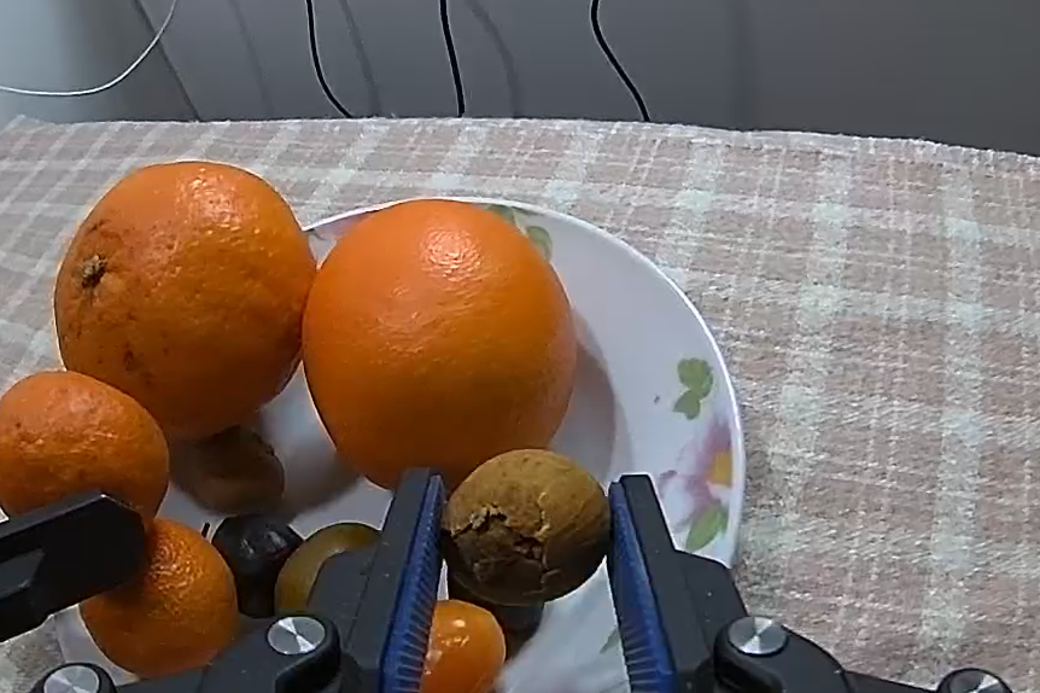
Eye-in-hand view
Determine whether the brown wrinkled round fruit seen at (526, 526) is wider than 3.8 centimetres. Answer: No.
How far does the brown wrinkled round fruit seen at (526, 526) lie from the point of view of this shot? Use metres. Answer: 0.107 metres.
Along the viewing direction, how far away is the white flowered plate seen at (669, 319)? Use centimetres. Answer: 17.8 centimetres.
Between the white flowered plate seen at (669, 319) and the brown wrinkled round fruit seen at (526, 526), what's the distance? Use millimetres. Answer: 84 millimetres.
